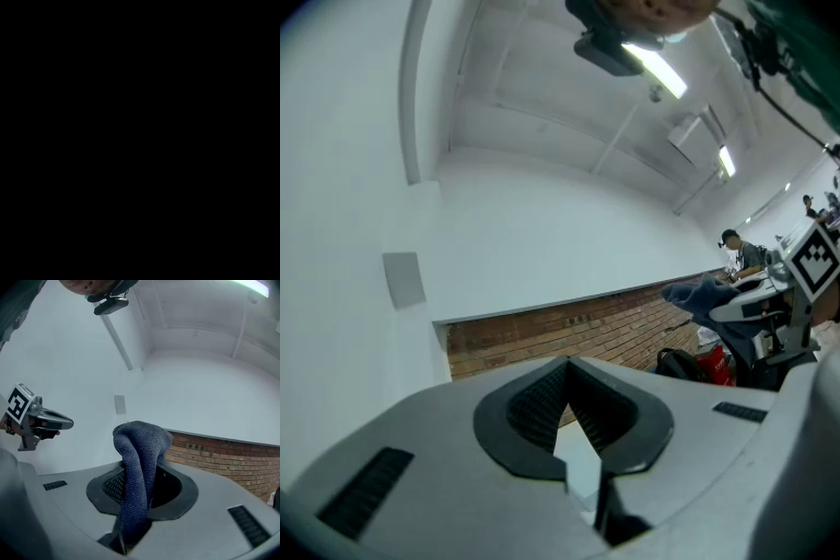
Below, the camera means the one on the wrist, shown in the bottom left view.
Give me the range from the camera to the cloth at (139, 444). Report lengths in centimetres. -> about 9.2 cm
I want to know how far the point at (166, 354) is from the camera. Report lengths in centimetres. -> about 134.2 cm
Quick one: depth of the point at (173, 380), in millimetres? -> about 1008 mm
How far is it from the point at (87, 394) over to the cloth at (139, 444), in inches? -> about 29.0 in
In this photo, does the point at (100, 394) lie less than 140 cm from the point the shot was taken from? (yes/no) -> yes
